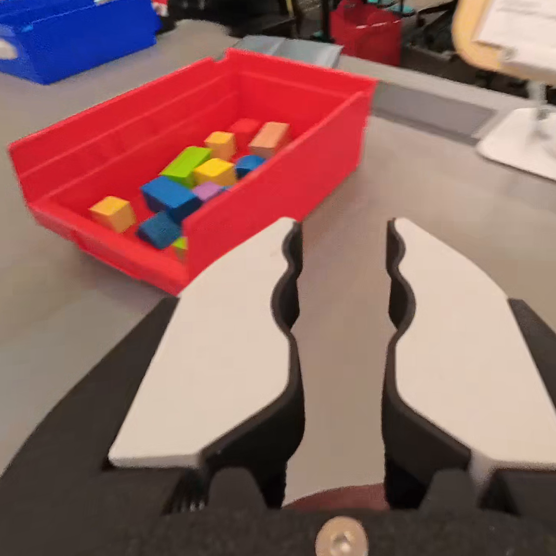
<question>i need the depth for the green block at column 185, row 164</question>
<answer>The green block at column 185, row 164 is at a depth of 19.0 in.</answer>
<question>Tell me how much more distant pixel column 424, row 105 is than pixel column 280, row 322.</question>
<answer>Pixel column 424, row 105 is farther from the camera than pixel column 280, row 322 by 20.0 in.</answer>
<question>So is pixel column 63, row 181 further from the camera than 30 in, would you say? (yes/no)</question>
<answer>No</answer>
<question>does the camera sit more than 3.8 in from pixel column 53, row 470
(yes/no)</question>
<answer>No</answer>
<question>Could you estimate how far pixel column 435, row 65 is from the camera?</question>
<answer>The camera sees pixel column 435, row 65 at a depth of 93.4 in.</answer>
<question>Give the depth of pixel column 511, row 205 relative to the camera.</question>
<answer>Along the camera's viewing axis, pixel column 511, row 205 is 16.5 in out.</answer>
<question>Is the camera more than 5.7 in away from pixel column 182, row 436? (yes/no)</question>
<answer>No</answer>
